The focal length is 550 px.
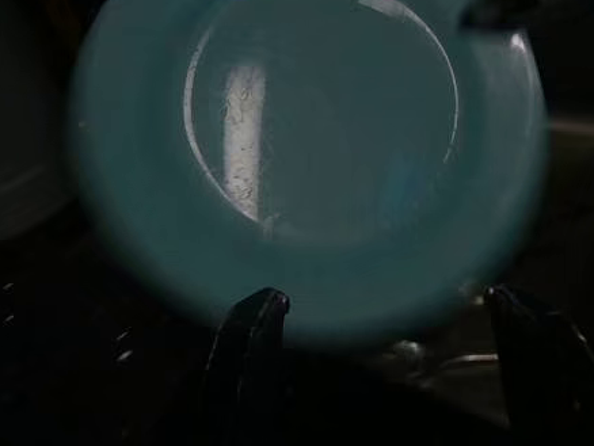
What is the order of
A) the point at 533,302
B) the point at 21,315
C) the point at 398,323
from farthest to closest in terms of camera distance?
the point at 21,315, the point at 398,323, the point at 533,302

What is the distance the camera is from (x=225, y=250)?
217mm

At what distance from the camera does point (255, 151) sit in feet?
0.749

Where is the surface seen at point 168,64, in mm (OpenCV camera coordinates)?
(-53, -66, 233)

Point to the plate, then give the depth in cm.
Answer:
(311, 124), 22.9 cm

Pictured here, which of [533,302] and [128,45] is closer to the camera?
[533,302]

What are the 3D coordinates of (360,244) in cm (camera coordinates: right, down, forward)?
(2.5, 0.9, 21.7)

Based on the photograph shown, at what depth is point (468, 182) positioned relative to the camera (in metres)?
0.219

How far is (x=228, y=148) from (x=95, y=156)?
5.2cm

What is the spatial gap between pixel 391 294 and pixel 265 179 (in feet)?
0.224

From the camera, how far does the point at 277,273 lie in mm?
212

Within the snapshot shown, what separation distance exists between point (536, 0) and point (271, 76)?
0.384 feet

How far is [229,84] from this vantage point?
0.234 meters

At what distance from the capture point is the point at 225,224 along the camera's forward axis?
22.2 centimetres

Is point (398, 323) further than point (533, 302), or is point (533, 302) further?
point (398, 323)

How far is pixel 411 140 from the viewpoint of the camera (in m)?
0.225

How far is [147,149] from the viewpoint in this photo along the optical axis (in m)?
0.226
